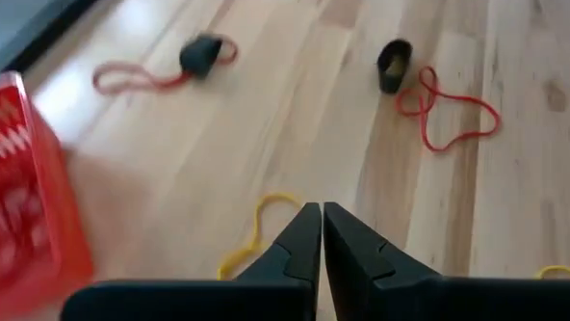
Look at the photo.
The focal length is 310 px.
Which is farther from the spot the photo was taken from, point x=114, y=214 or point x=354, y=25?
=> Point x=354, y=25.
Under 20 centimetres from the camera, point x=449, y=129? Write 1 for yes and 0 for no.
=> 0
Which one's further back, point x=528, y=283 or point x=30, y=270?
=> Point x=30, y=270.
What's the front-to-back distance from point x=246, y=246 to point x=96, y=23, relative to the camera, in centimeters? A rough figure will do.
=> Approx. 11 centimetres.
